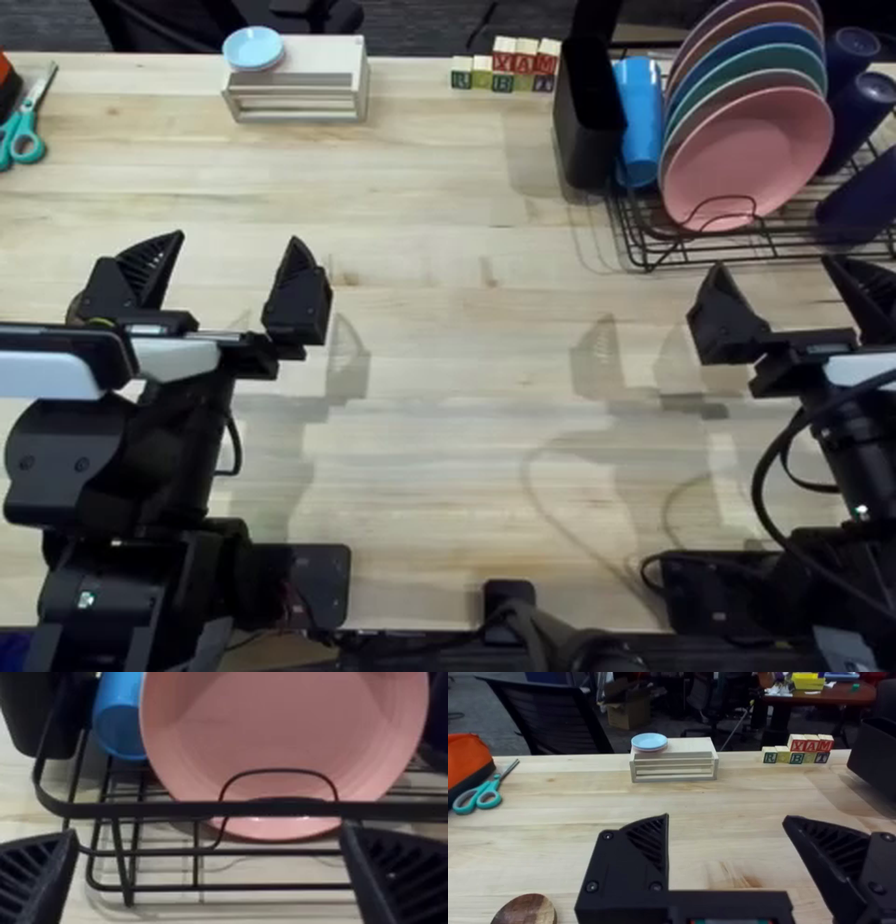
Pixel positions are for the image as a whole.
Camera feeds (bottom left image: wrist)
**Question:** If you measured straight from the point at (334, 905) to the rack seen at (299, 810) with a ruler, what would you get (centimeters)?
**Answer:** 10.0 centimeters or so.

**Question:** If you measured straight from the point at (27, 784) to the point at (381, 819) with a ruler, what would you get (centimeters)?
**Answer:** 26.7 centimeters or so.

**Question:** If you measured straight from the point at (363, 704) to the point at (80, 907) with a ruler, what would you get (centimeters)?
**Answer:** 21.6 centimeters or so.

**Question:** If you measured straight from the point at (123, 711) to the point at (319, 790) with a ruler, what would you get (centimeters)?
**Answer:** 14.0 centimeters or so.

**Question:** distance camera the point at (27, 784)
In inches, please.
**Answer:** Around 17.1 inches.

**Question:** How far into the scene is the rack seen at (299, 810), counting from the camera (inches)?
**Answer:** Somewhere near 11.3 inches.

